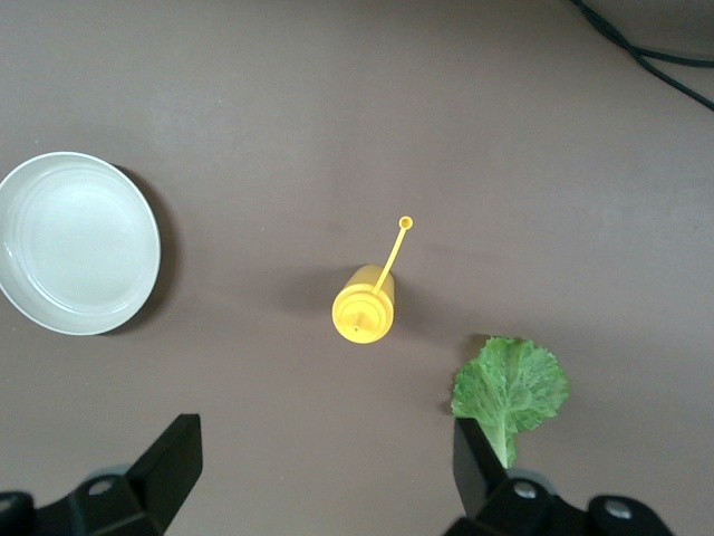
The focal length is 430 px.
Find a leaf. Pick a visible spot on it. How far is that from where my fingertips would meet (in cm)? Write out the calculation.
Where the fingertips would meet: at (331, 427), depth ≈ 16.4 cm
Leaf: at (510, 389), depth ≈ 45.4 cm
Forward = object depth - fingertip depth = 45.4 - 16.4 = 29.0 cm
Right of the fingertips ≈ 17.0 cm
Down from the fingertips ≈ 6.6 cm
Total distance = sqrt(forward^2 + right^2 + down^2) = sqrt(29.0^2 + 17.0^2 + 6.6^2) = 34.3 cm
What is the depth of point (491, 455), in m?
0.123
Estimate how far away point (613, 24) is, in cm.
41.9
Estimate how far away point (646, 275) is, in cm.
44.7
